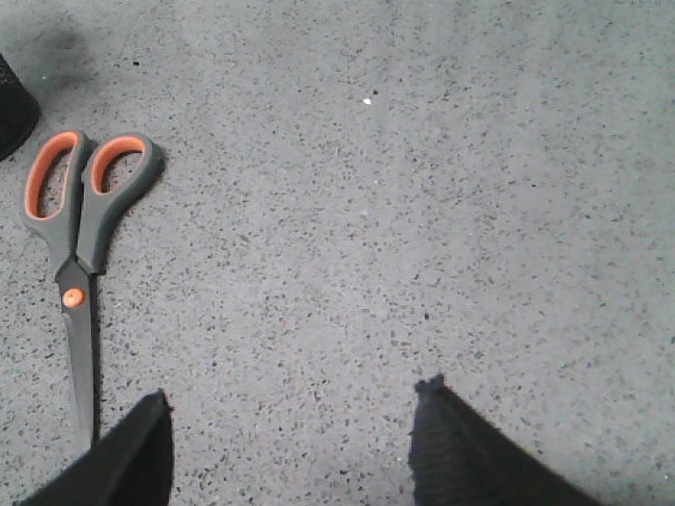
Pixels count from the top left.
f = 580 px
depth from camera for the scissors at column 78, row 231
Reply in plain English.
Close to 0.314 metres.

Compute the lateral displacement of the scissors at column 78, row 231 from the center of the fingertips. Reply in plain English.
Best guess: 0.114 metres to the left.

